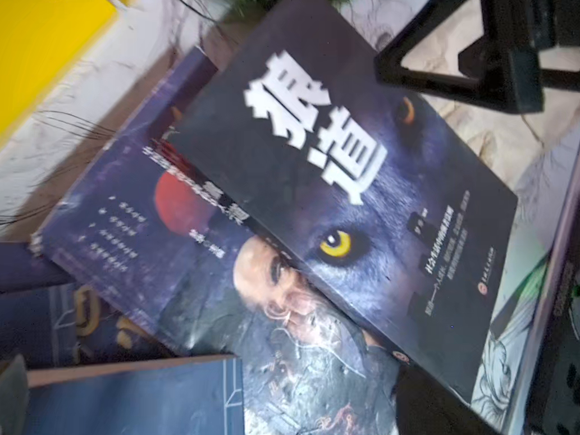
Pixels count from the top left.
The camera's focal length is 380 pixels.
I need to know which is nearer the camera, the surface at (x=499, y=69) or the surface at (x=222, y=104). surface at (x=499, y=69)
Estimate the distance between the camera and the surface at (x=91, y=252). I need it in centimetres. 17.7
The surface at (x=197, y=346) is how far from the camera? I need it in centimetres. 19.7
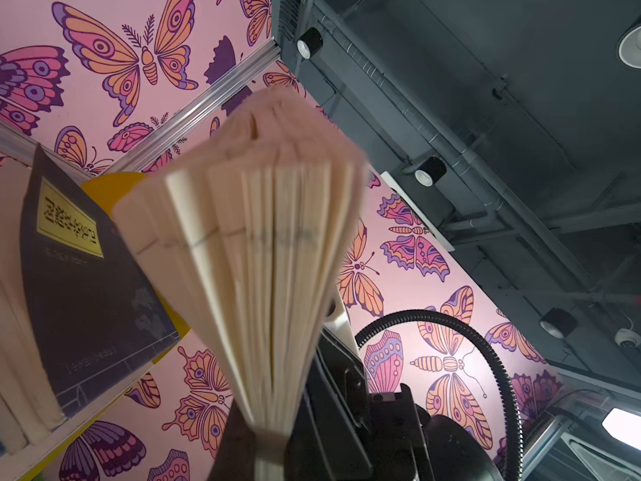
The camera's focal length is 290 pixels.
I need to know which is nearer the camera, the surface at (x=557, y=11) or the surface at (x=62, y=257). surface at (x=62, y=257)
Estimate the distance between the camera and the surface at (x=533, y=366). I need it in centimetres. 76.2
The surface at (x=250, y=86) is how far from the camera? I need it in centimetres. 69.9
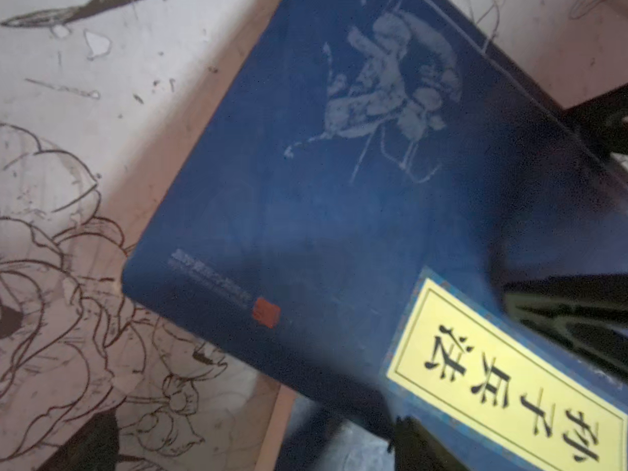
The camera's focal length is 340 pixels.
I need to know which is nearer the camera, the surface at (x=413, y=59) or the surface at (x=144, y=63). surface at (x=144, y=63)
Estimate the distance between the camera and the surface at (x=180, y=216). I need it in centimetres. 8.4
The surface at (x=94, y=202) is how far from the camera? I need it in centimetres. 8.7
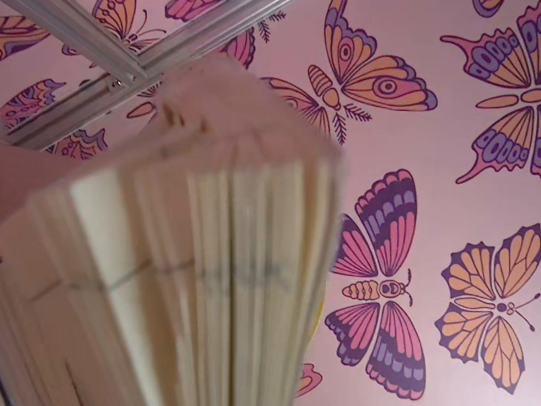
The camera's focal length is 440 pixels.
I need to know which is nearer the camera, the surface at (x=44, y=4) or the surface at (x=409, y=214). surface at (x=44, y=4)
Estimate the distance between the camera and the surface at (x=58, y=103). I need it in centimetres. 64.9
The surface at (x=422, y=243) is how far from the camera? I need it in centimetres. 64.9
